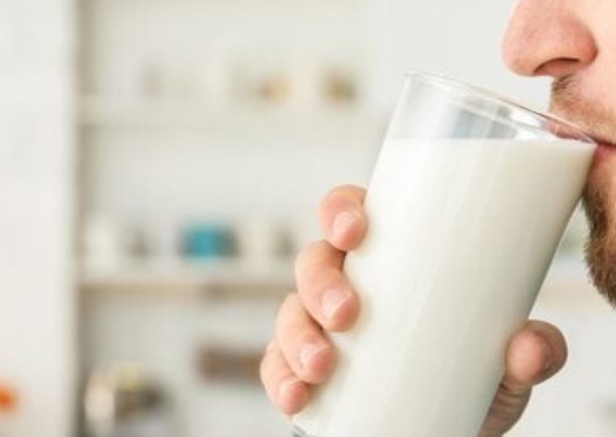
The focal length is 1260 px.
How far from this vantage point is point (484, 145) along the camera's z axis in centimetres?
79

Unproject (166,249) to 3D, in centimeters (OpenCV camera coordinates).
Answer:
(-42, 9, 377)

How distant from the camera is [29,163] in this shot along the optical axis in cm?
356

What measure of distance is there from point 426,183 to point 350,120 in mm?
2837

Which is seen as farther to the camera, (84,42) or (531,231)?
(84,42)

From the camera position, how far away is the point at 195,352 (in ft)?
12.5

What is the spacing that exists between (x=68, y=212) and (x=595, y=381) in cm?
164

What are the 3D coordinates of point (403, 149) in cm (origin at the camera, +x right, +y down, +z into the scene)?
(6, -4, 81)

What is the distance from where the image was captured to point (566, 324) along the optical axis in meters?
3.79

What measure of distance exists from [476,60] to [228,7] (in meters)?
0.78

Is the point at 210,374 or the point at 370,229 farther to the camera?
the point at 210,374

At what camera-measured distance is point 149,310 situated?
3.82m

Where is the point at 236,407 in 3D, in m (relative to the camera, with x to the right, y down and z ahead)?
(-0.22, 0.58, 3.83)

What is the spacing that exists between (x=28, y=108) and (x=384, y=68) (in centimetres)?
102

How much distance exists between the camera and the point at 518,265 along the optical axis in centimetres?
79

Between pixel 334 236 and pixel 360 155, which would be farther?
pixel 360 155

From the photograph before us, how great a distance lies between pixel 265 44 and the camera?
3.83 m

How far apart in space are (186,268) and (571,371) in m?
1.19

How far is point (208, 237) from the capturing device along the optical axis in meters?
3.63

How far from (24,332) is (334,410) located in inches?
114

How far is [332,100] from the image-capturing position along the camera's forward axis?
3696mm
